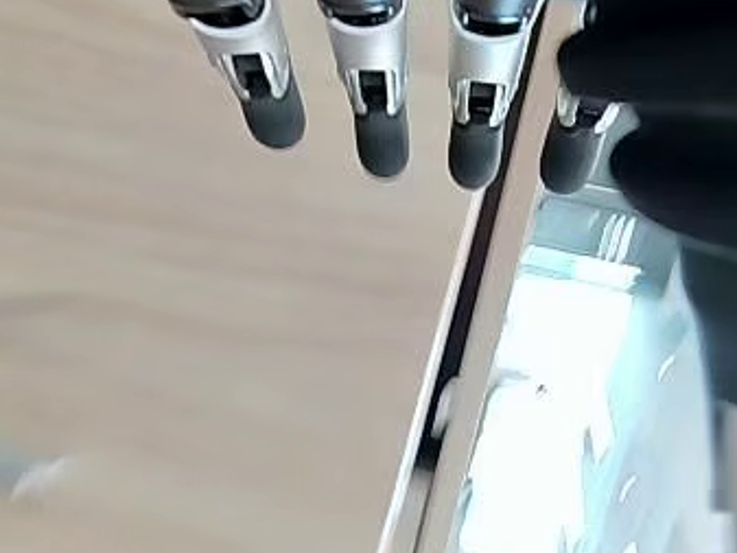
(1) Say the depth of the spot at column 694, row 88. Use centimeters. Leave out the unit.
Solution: 5.8
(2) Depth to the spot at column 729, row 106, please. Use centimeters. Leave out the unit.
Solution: 5.7
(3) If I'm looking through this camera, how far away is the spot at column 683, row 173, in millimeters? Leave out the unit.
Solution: 65
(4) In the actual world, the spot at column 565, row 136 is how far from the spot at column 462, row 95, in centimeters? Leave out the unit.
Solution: 2.7
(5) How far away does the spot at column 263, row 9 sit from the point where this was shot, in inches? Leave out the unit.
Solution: 5.6
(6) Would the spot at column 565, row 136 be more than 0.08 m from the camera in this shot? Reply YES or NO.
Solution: YES
